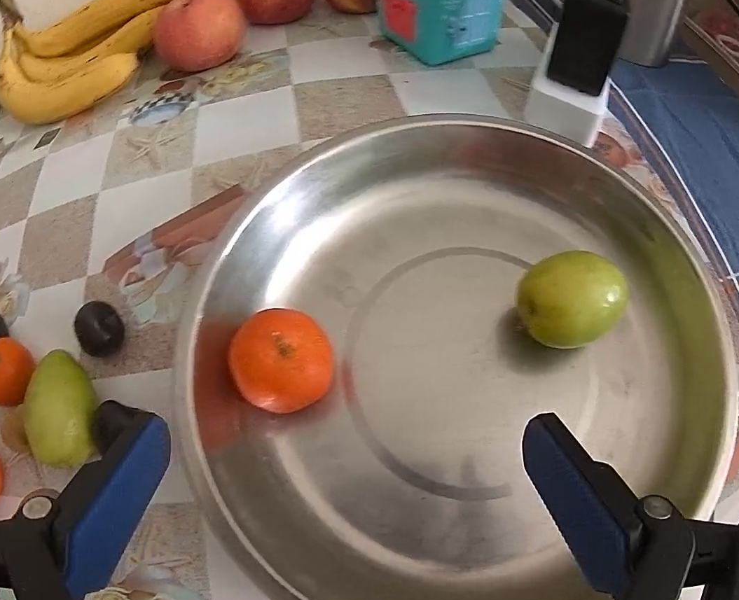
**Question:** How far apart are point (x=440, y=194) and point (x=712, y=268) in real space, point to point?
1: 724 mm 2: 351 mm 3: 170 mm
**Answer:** 3

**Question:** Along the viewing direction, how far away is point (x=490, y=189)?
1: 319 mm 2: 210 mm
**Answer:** 2

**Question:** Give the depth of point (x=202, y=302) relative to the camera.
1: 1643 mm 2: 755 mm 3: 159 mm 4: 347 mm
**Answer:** 3

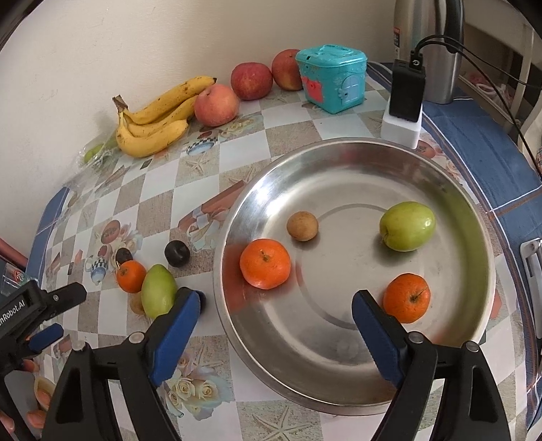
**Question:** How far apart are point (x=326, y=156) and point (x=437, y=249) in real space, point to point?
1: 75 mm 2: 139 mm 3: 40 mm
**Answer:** 2

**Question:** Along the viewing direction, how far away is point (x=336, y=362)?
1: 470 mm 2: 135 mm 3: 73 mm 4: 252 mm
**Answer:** 2

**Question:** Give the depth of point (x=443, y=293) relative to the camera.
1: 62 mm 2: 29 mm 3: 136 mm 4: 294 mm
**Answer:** 3

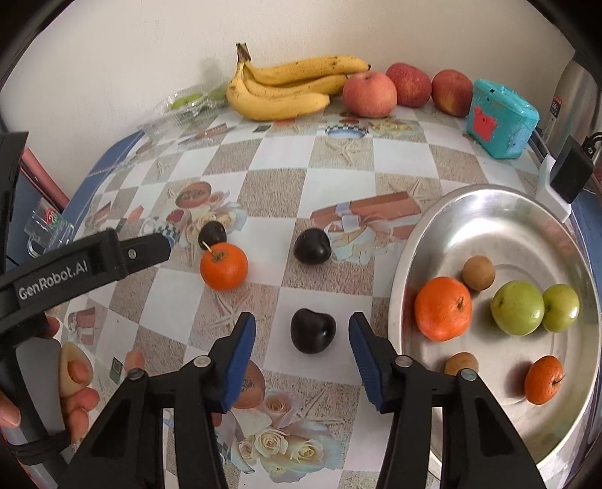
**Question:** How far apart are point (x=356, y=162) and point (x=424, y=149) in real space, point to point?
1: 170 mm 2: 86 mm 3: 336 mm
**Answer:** 2

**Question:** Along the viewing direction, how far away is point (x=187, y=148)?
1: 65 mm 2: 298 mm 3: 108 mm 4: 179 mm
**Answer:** 2

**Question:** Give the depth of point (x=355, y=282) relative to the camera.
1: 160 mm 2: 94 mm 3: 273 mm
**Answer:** 1

